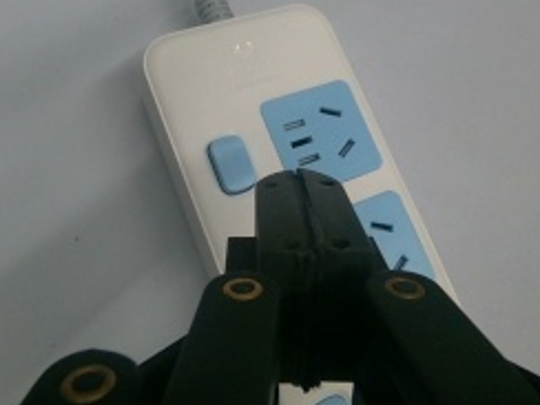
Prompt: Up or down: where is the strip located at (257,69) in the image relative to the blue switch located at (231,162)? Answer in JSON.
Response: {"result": "up"}

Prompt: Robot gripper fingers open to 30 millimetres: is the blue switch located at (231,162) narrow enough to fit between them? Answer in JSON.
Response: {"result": true}

